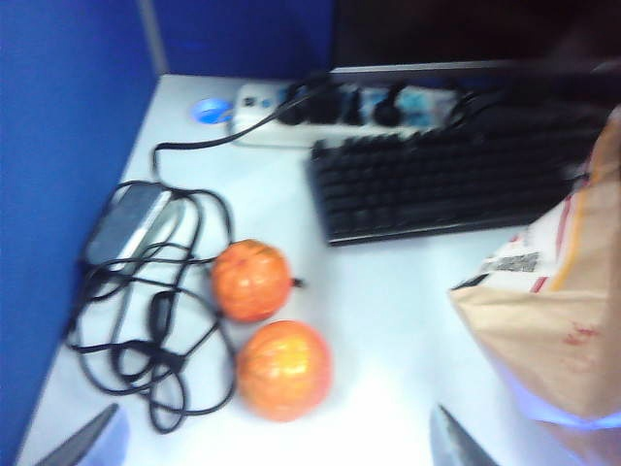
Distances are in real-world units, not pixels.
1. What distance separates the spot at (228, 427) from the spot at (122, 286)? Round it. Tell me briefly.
Roughly 17 cm.
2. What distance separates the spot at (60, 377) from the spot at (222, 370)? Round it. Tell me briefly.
Roughly 14 cm.
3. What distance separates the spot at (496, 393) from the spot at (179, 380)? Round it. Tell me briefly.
Roughly 28 cm.
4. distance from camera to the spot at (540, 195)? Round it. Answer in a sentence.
I'd say 50 cm.
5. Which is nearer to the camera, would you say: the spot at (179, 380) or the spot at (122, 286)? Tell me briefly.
Should be the spot at (179, 380).
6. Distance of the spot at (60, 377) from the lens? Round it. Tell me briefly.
38 cm, roughly.
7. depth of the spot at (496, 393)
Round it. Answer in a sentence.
That's 39 cm.
